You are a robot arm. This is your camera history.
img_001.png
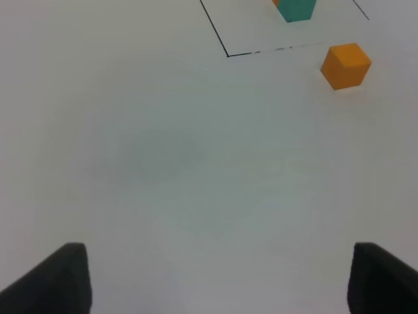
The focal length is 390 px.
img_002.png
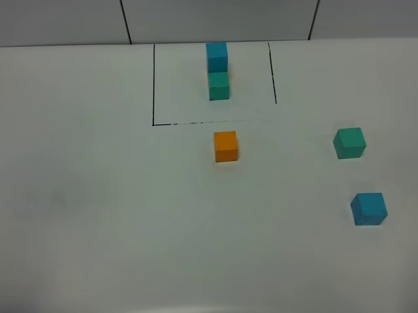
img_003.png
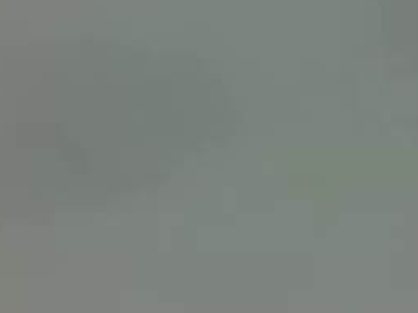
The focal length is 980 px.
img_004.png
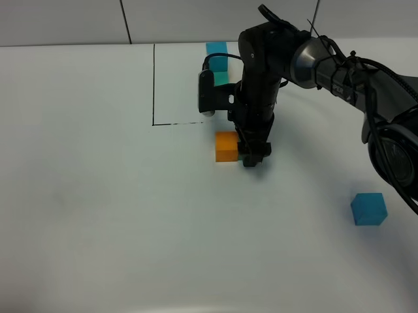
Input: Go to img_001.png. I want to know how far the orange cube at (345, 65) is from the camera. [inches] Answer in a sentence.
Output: From where the picture was taken, the orange cube at (345, 65) is about 18.6 inches away.
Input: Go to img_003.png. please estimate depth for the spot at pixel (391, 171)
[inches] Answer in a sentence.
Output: The spot at pixel (391, 171) lies at roughly 15.8 inches from the camera.
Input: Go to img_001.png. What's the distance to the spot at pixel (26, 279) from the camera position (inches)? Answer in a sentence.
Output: Judging by eye, the spot at pixel (26, 279) is 3.8 inches from the camera.
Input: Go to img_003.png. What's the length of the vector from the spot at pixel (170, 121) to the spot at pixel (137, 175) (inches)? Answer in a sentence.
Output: The spot at pixel (137, 175) lies at a distance from the spot at pixel (170, 121) of about 1.2 inches.
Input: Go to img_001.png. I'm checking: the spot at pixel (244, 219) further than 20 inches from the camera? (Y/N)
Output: N.
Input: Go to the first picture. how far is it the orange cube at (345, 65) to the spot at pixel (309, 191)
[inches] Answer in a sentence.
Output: The orange cube at (345, 65) and the spot at pixel (309, 191) sit about 6.8 inches from each other.
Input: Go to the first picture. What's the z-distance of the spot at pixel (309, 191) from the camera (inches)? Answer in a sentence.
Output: The spot at pixel (309, 191) appears at a camera distance of 15.6 inches.
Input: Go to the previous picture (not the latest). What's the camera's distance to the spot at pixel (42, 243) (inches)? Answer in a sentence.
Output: The camera is separated from the spot at pixel (42, 243) by 14.6 inches.
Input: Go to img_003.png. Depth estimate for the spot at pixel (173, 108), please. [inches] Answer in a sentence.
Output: From where the picture was taken, the spot at pixel (173, 108) is about 16.4 inches away.
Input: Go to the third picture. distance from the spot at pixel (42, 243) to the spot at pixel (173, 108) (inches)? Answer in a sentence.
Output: As the crow flies, the spot at pixel (42, 243) to the spot at pixel (173, 108) is 3.3 inches.
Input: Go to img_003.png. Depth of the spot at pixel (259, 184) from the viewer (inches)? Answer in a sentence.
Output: Measured from the camera, the spot at pixel (259, 184) is 15.5 inches away.
